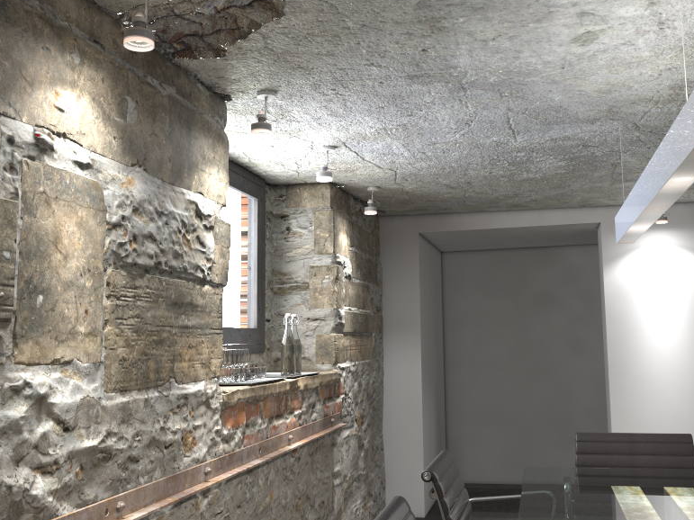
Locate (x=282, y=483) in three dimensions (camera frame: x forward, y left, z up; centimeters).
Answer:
(354, 28, -98)

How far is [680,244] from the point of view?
213 inches

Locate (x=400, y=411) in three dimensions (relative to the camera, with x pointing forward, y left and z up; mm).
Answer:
(5749, -382, -1085)

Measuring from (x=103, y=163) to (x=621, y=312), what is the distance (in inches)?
165

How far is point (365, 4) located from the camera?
7.05ft

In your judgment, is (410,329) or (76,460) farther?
(410,329)

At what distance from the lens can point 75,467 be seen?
6.54ft

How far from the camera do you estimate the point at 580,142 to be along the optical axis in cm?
371

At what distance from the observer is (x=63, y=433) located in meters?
1.95

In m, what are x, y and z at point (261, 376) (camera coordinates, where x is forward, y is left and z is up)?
(3.55, 0.38, -0.51)

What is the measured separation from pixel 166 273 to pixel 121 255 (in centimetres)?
28

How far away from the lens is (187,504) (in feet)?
8.39

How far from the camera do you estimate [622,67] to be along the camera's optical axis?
2673 mm

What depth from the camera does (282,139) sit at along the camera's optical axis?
363 cm

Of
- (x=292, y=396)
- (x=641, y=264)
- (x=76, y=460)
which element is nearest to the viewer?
(x=76, y=460)

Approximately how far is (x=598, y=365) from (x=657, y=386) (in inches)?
55.1

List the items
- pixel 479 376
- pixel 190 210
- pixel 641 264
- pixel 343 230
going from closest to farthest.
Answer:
pixel 190 210
pixel 343 230
pixel 641 264
pixel 479 376

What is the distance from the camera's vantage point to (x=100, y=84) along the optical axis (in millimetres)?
2150

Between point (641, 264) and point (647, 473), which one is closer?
point (647, 473)

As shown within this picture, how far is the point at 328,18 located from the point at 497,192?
2.91 meters

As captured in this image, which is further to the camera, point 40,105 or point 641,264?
point 641,264

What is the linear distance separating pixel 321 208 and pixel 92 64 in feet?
8.35

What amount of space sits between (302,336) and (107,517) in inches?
99.0
